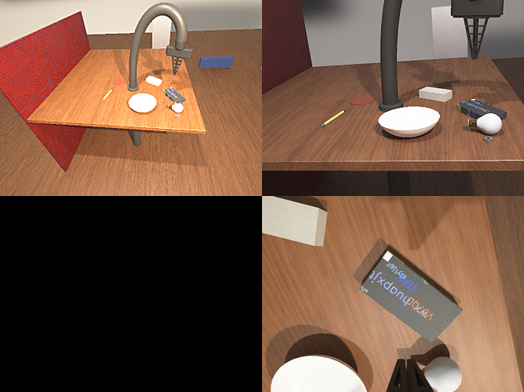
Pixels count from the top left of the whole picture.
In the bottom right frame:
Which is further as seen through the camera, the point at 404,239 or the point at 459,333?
the point at 459,333

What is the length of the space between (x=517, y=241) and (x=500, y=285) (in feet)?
2.996

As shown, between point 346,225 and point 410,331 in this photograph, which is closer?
point 346,225

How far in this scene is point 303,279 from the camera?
0.995ft

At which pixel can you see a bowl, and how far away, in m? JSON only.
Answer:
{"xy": [317, 376], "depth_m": 0.350}

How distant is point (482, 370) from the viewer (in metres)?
0.334

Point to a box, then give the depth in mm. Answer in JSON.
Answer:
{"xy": [410, 297], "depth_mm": 280}

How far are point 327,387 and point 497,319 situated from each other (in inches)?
14.05

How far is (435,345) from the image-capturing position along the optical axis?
32.5 cm

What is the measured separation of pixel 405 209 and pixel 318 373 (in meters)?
0.346

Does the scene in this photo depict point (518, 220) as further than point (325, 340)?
Yes

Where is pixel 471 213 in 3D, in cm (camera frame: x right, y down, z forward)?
(12.0, -12.4, 26.4)

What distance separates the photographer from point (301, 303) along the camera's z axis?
1.033 feet

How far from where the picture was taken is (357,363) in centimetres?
34.3

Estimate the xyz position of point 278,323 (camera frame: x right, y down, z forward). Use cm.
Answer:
(-21.8, 5.6, 32.7)

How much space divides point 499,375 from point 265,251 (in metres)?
0.486

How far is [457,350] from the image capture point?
32.6 cm

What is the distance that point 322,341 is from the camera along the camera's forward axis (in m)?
0.333

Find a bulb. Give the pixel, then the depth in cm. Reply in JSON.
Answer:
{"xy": [443, 374], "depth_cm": 28.1}

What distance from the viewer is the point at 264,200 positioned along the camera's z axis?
244 mm

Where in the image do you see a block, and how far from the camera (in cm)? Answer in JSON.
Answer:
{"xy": [293, 220], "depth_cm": 25.0}
